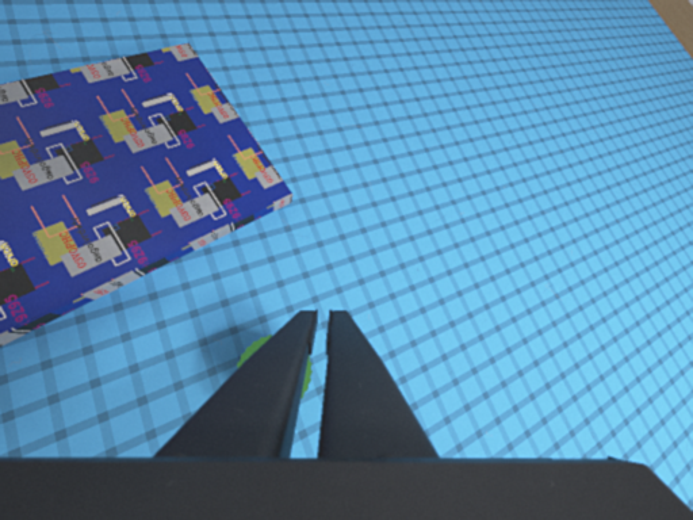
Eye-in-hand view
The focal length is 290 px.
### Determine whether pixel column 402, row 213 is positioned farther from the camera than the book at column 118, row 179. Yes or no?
yes

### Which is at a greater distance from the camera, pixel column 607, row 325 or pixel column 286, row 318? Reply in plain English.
It's pixel column 607, row 325.

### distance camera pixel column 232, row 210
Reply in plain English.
Approximately 22.4 cm.

